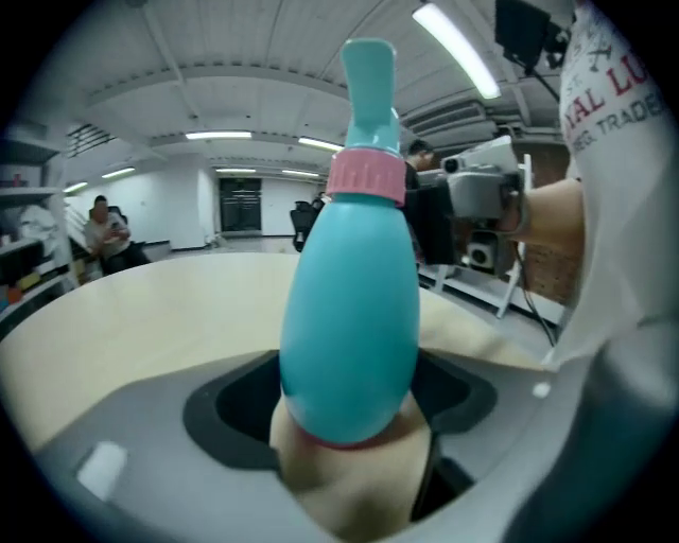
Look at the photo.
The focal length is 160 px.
Prompt: What distance is there between the spot at pixel 247,134 and the spot at pixel 241,161?
1) 11.32 m 2) 2.76 m 3) 5.58 m
Response: 2

Prompt: So how far away from us is the spot at pixel 247,134 in this picture?
1) 0.54 m 2) 1.06 m 3) 0.27 m 4) 2.10 m
Response: 4

Prompt: Find the distance between the spot at pixel 285,139 and the camera.
1) 2.94 m 2) 4.57 m
Response: 1

Prompt: Next: depth of the spot at pixel 301,159 minus depth of the spot at pixel 457,240.
1) 7.73 m 2) 4.35 m
Response: 2

Prompt: Quick one: depth of the spot at pixel 241,161?
1) 2.32 m 2) 4.09 m 3) 1.32 m
Response: 2

Prompt: Range to the spot at pixel 438,291?
1) 2.28 m 2) 1.35 m 3) 0.80 m
Response: 1

